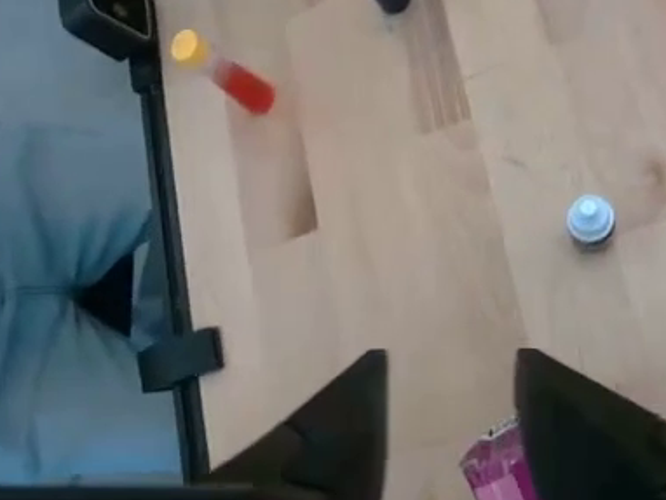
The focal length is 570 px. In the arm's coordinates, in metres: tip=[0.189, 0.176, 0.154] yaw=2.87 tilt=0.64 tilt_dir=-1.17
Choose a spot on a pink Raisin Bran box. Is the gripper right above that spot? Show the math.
Pink Raisin Bran box: pixel (494, 466)
Going straight down, the gripper lands at: (569, 356)
Offset right in the image: about -0.001 m
Offset up in the image: about -0.025 m
Image right, in the arm's axes = (cos(yaw), sin(yaw)) = (cos(2.87), sin(2.87)) = (-0.963, 0.268)
Image up, in the arm's axes = (-sin(yaw), cos(yaw)) = (-0.268, -0.963)
Move = offset right * image right + offset up * image up = -0.001 * (-0.963, 0.268) + (-0.025) * (-0.268, -0.963) = (0.008, 0.024) m
Target = tip + move = (0.189, 0.176) + (0.008, 0.024) = (0.197, 0.200) m
Length of the move = sqrt(0.008^2 + 0.024^2) = 0.025 m
Lined up (within 0.02 m)? 0.025 >= 0.02, so no
